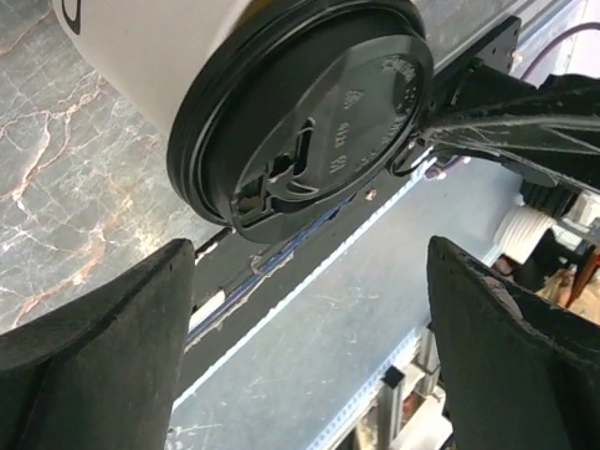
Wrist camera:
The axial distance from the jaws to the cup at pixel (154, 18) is 4.8 centimeters.
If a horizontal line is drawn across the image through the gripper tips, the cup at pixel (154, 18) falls above it.
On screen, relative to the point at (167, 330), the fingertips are higher.
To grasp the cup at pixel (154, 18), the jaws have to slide left.
